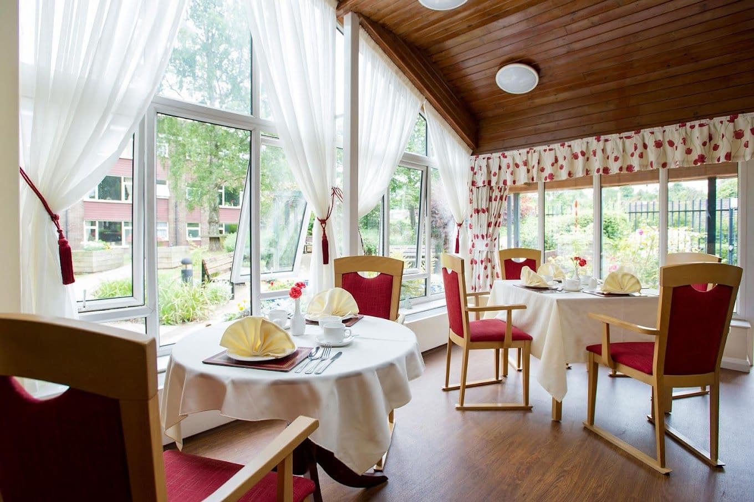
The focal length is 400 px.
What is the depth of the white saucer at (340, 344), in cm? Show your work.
Opposite edges: (315, 340), (354, 339)
True size ≈ 16.5 cm
Size in pixels = √((354 − 315)² + (340 − 339)²) = 39 px
Depth = focal length × true size / size in pixels = 400 × 16.5 / 39 = 169.2 cm
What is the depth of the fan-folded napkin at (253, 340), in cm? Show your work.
Opposite edges: (219, 344), (294, 342)
True size ≈ 27.7 cm
Size in pixels = √((294 − 219)² + (344 − 342)²) = 75 px
Depth = focal length × true size / size in pixels = 400 × 27.7 / 75 = 147.7 cm
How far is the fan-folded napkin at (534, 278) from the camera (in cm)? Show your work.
Opposite edges: (521, 268), (548, 286)
True size ≈ 24.9 cm
Size in pixels = √((548 − 521)² + (286 − 268)²) = 32 px
Depth = focal length × true size / size in pixels = 400 × 24.9 / 32 = 311.2 cm
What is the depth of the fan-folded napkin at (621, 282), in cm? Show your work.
Opposite edges: (601, 286), (641, 287)
True size ≈ 27.6 cm
Size in pixels = √((641 − 601)² + (287 − 286)²) = 40 px
Depth = focal length × true size / size in pixels = 400 × 27.6 / 40 = 276.0 cm
